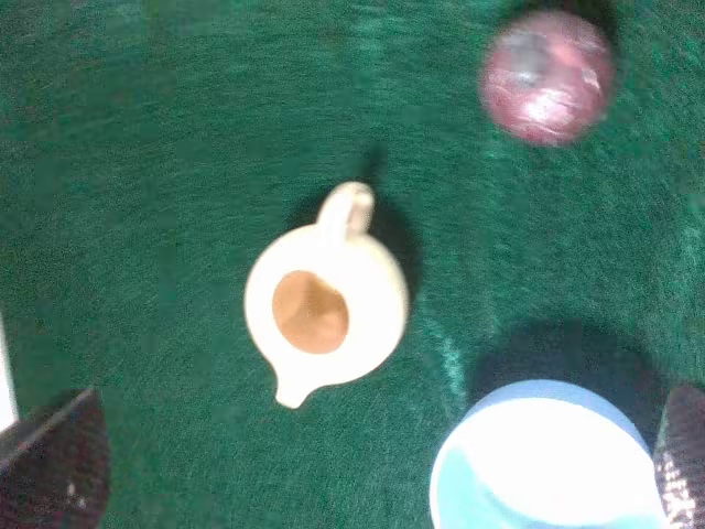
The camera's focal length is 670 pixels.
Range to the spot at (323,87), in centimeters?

38.5 cm

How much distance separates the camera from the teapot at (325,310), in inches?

14.3 in

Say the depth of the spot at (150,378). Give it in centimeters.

45.9 cm

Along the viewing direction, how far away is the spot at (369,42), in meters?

0.372 m

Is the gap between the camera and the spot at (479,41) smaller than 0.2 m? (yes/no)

no

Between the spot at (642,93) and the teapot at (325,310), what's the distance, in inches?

7.7 in

